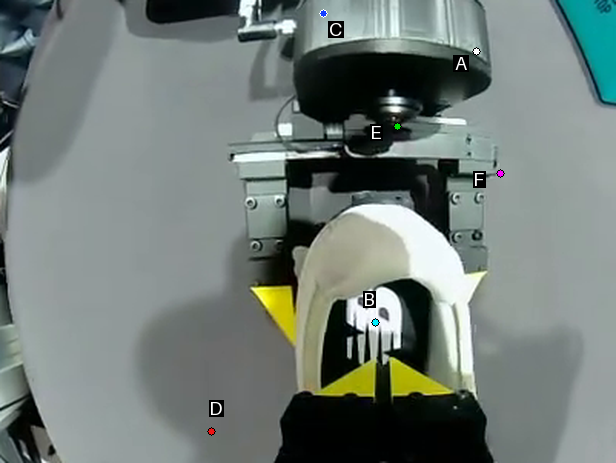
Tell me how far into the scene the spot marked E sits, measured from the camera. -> About 13.3 cm from the camera.
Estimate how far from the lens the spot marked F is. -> 20.3 cm from the camera.
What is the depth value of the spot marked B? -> 16.0 cm or so.
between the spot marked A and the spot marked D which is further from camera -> The spot marked D, by depth.
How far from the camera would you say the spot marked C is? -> It's 7.9 cm away.
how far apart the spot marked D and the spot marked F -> I'd say 28.6 cm.
